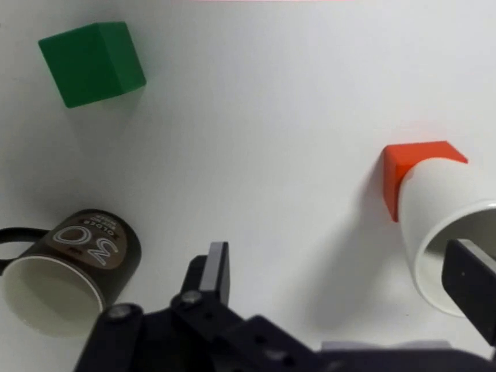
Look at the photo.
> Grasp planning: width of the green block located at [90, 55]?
Around 64 millimeters, I'd say.
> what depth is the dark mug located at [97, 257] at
The dark mug located at [97, 257] sits about 341 millimeters away.
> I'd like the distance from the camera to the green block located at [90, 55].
It's 281 millimeters away.
